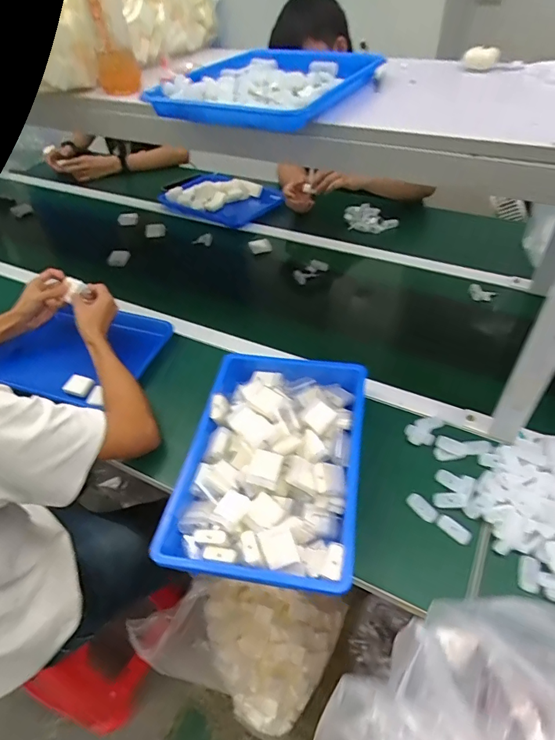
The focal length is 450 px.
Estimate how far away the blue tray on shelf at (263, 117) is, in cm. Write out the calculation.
Edge pixels: (143, 99), (384, 58)
Physical size ≈ 33.2 cm
Apparent size = √((384 − 143)² + (99 − 58)²) = 244 px
Depth = focal length × physical size ÷ apparent size = 450 × 33.2 ÷ 244 = 61.2 cm
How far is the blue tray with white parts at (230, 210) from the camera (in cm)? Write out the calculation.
Edge pixels: (167, 188), (271, 212)
Physical size ≈ 28.1 cm
Apparent size = √((271 − 167)² + (212 − 188)²) = 107 px
Depth = focal length × physical size ÷ apparent size = 450 × 28.1 ÷ 107 = 118.2 cm
